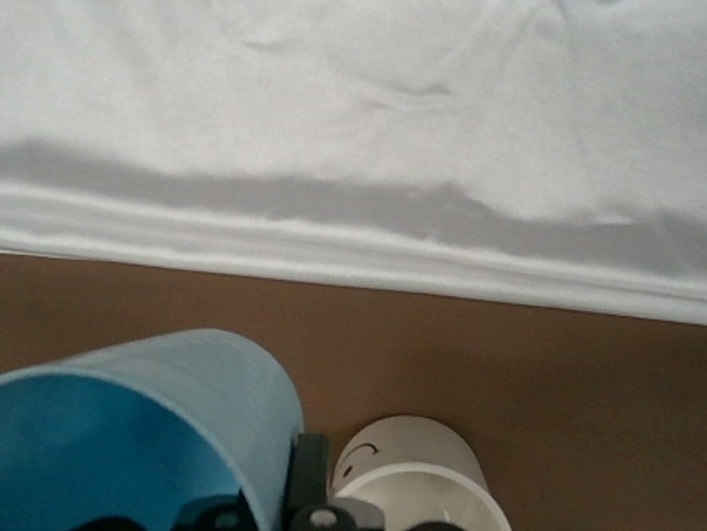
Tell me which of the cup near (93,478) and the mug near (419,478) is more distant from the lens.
The mug
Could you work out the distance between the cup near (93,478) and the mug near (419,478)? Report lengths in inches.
~7 inches
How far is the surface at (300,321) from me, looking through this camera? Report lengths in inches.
~15 inches
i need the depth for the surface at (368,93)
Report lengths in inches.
~14 inches
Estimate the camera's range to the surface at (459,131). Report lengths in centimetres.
~36 centimetres
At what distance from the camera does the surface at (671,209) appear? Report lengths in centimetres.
~36 centimetres
